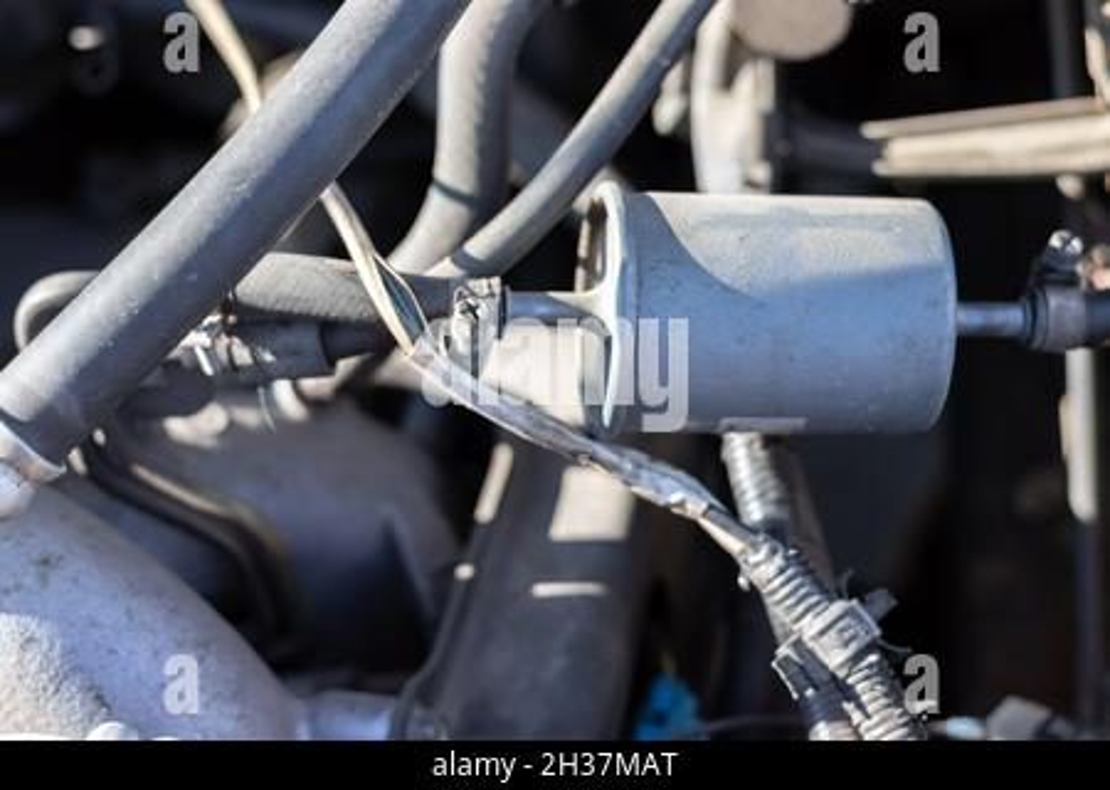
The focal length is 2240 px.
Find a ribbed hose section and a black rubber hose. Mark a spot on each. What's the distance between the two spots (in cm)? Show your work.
Ribbed hose section: at (780, 522), depth ≈ 54.9 cm
Black rubber hose: at (262, 297), depth ≈ 52.0 cm
Offset across the image ≈ 13.4 cm
Depth offset = 54.9 - 52.0 = 2.9 cm
Distance = √(offset across the image² + depth offset²) = √(13.4² + 2.9²) = 13.7 cm
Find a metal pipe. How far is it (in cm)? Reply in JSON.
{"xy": [995, 319], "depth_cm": 53.8}
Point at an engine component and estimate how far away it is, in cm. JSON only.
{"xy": [763, 312], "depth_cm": 50.3}
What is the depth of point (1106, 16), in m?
0.566
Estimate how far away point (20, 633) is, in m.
0.527
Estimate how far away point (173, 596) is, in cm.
55.6
